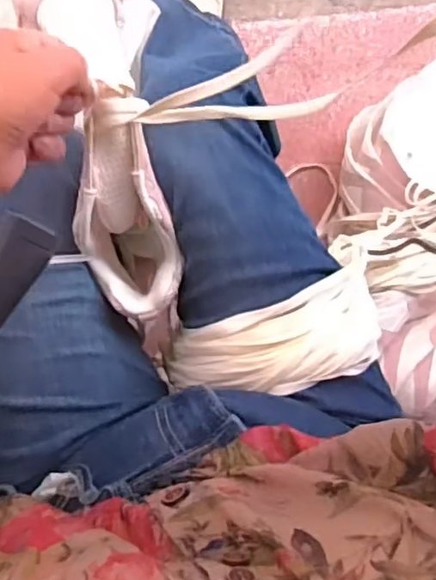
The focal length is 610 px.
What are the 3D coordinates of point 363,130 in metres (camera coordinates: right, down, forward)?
(0.200, -0.216, 0.835)

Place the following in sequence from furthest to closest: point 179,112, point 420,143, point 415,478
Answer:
1. point 420,143
2. point 179,112
3. point 415,478

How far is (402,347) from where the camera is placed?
2.779ft

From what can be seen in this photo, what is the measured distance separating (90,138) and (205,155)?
86mm

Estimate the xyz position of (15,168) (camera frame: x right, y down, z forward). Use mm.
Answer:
(-113, -67, 366)

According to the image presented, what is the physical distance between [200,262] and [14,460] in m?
0.21

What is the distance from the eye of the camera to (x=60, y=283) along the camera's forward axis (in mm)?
466

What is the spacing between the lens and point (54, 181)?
46.9 centimetres

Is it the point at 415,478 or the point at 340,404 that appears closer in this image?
the point at 415,478

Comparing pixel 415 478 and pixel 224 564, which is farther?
pixel 415 478

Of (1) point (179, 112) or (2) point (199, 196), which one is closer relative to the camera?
(1) point (179, 112)

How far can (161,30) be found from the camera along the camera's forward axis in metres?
0.60

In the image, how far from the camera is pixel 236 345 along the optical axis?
468mm

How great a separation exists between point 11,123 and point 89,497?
218 millimetres

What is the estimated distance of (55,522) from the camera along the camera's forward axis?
0.27m

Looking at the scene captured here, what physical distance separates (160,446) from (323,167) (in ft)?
2.06

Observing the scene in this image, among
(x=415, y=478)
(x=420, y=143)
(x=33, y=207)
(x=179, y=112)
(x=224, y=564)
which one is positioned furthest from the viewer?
(x=420, y=143)

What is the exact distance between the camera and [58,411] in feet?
1.52

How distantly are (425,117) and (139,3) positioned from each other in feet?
1.43

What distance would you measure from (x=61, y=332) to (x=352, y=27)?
0.68 metres

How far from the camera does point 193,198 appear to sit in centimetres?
46.8

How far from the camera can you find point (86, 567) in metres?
0.23

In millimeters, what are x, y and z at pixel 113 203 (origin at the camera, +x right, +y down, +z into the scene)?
(-72, -60, 448)
